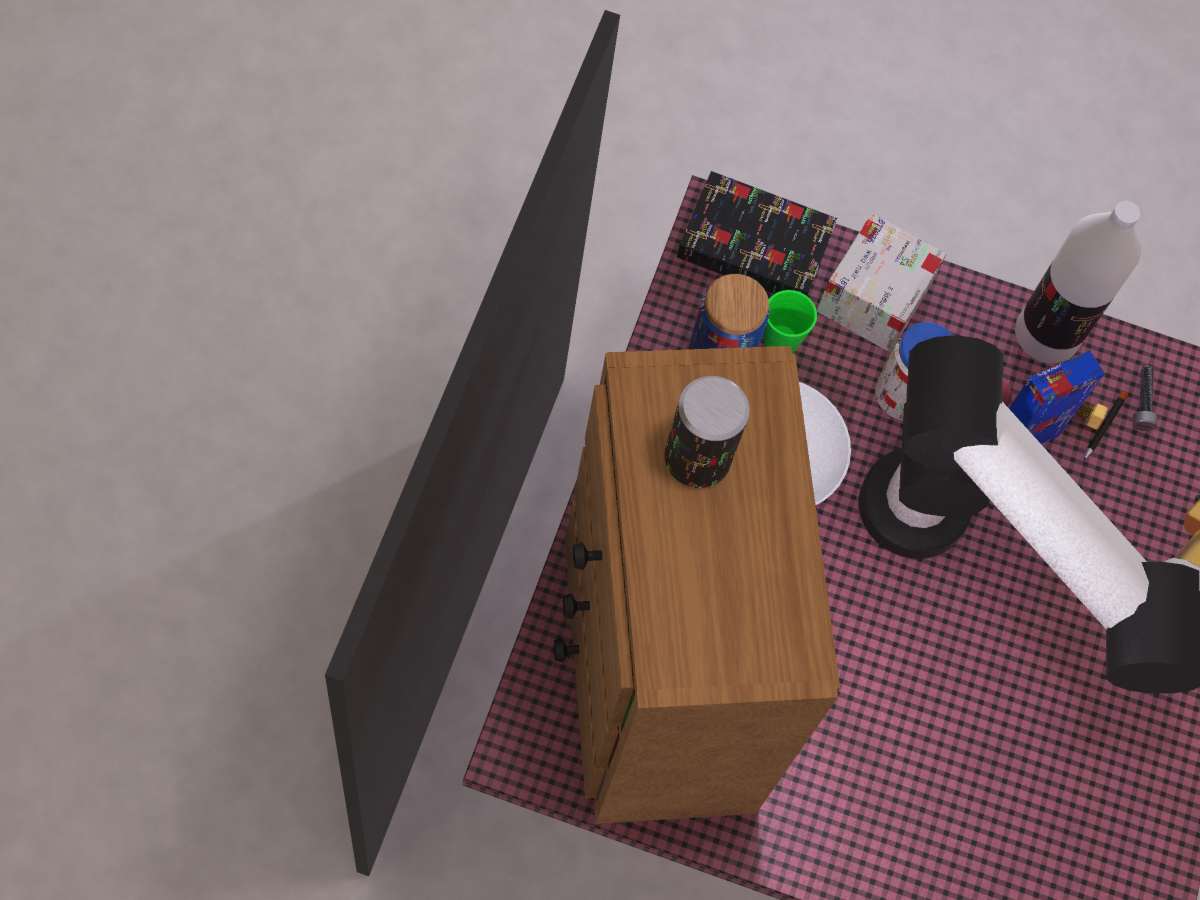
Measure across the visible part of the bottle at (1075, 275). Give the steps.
True size ~ 8.5 cm
Endpoints: (1053, 260), (1111, 299)
Apparent size = sqrt((1111 - 1053)**2 + (299 - 260)**2) = 70 px
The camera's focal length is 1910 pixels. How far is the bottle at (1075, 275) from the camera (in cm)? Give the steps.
Depth = focal length * true size / apparent size = 1910 * 8.5 / 70 = 231.9 cm
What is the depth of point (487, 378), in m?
2.27
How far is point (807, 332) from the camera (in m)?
2.39
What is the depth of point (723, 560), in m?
1.83
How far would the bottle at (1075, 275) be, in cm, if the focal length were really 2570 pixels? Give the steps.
Depth = focal length * true size / apparent size = 2570 * 8.5 / 70 = 312.1 cm
